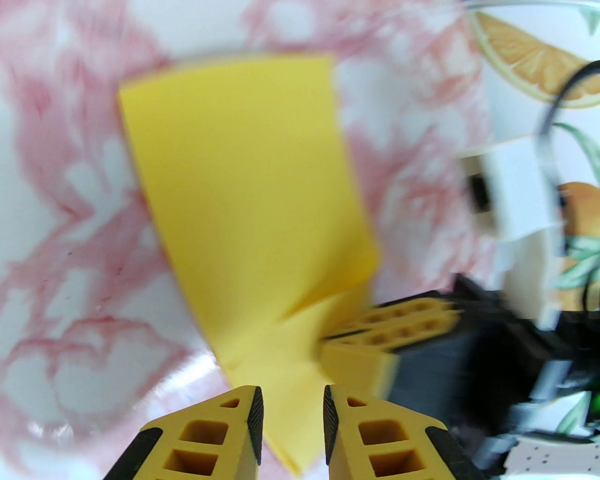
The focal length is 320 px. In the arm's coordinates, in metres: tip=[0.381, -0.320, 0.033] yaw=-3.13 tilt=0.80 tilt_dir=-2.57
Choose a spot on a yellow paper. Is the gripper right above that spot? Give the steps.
Yellow paper: at (238, 147)
Going straight down, the gripper lands at: (228, 360)
Gap right in the picture ≈ 0.004 m
Gap up in the picture ≈ 0.077 m
Picture right, in the arm's axes = (cos(yaw), sin(yaw)) = (cos(-3.13), sin(-3.13)) = (-1.000, -0.012)
Picture up, in the arm's axes = (-sin(yaw), cos(yaw)) = (0.012, -1.000)
Move = gap right × picture right + gap up × picture up = 0.004 × (-1.000, -0.012) + 0.077 × (0.012, -1.000) = (-0.003, -0.077) m
Target = tip + move = (0.381, -0.320) + (-0.003, -0.077) = (0.378, -0.397) m
Distance to move = √((-0.003)² + (-0.077)²) = 0.077 m
Lined up (within 0.02 m)? 0.077 ≥ 0.02, so no
